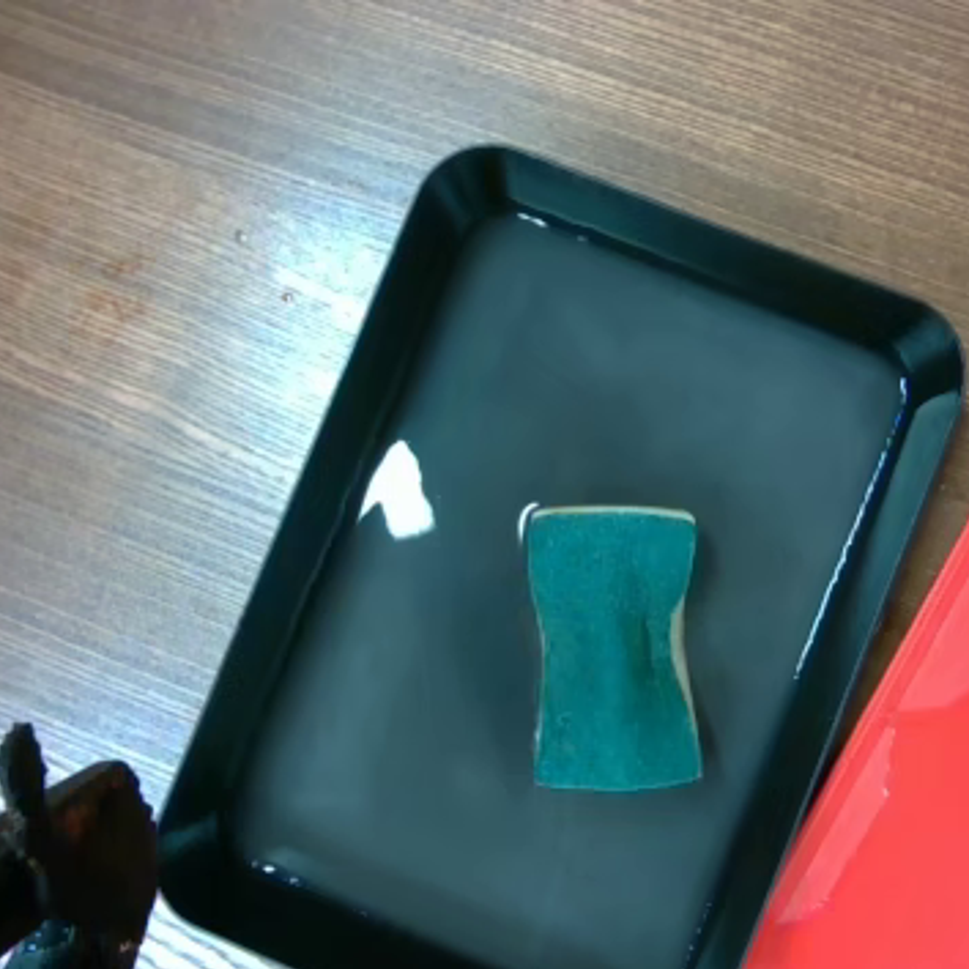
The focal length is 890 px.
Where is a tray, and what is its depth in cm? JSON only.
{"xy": [609, 357], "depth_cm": 32.1}
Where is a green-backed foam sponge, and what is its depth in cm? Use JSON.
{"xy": [609, 551], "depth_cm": 28.5}
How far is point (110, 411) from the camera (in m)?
0.33
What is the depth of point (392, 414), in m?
0.32
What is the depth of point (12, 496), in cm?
33.1
